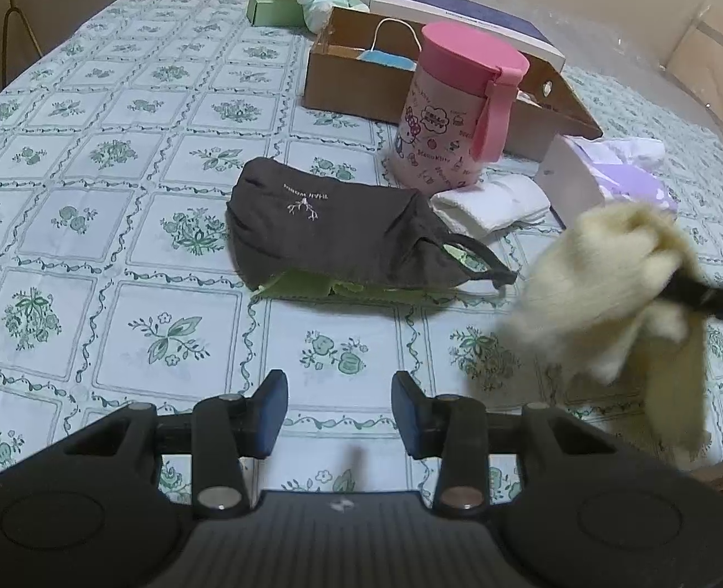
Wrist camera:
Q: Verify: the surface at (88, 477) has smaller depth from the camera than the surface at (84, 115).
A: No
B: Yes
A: B
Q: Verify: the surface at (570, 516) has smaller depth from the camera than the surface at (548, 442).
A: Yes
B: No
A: A
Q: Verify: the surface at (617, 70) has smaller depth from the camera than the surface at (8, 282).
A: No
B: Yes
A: A
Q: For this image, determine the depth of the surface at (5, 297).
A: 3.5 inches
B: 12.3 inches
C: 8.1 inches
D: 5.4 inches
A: C
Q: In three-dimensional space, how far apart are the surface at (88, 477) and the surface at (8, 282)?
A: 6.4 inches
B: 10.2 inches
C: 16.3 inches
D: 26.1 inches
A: B
